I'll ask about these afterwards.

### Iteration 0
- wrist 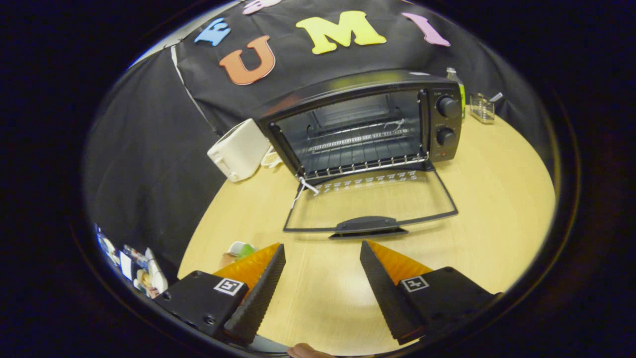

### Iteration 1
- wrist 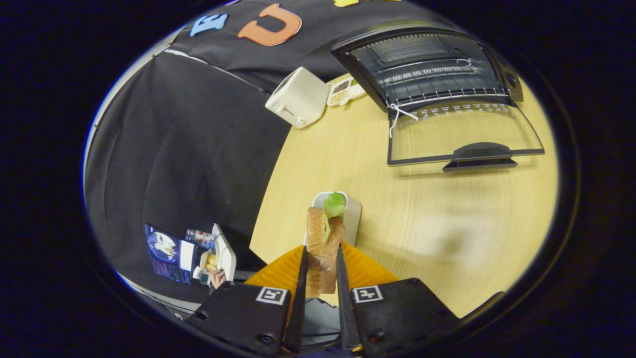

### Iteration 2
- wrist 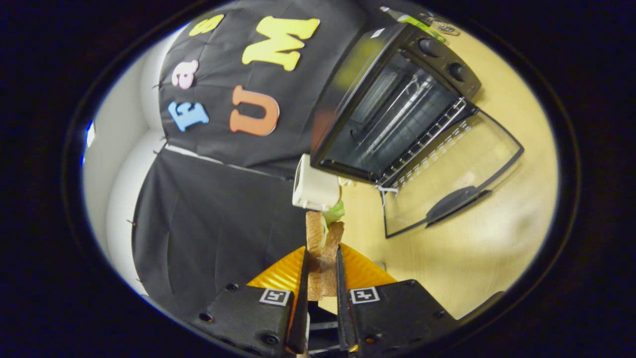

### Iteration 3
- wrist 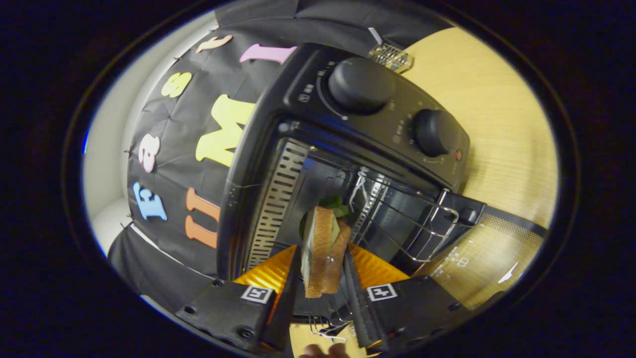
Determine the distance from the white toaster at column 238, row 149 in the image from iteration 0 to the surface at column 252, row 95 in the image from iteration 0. 43.4 cm
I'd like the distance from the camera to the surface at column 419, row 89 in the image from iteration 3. 8.7 cm
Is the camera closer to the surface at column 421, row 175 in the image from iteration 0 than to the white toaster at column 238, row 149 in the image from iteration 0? yes
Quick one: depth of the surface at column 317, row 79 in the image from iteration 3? 7.7 cm
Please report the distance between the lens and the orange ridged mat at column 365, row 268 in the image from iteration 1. 9.1 cm
